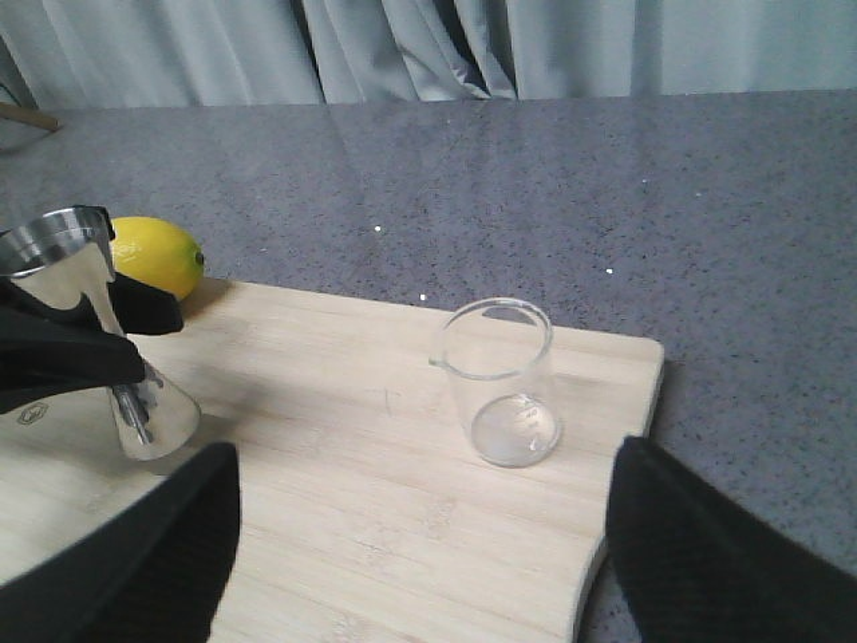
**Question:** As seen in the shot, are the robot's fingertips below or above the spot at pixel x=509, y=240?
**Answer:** below

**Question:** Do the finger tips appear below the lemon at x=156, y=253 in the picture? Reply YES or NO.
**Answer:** YES

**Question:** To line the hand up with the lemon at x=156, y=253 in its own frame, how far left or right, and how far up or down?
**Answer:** left 168 mm and down 41 mm

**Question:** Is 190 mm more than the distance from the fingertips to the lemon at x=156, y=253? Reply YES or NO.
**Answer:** NO

